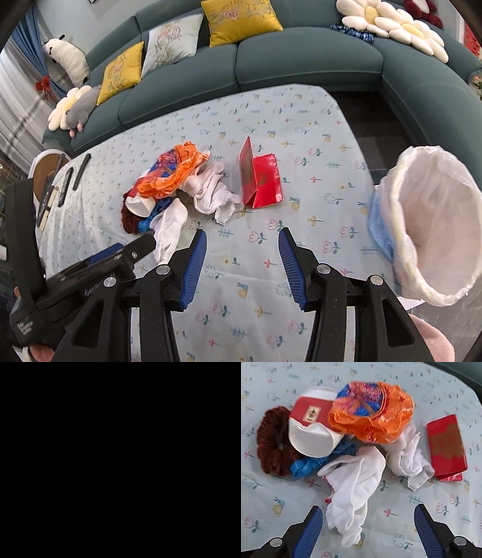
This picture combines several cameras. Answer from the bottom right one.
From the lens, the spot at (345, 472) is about 181mm away.
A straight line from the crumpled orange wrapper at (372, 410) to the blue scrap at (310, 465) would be 96mm long.
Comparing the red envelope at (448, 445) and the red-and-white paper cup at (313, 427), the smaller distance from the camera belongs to the red-and-white paper cup.
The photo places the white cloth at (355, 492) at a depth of 173mm.
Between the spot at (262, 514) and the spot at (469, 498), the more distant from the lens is the spot at (469, 498).
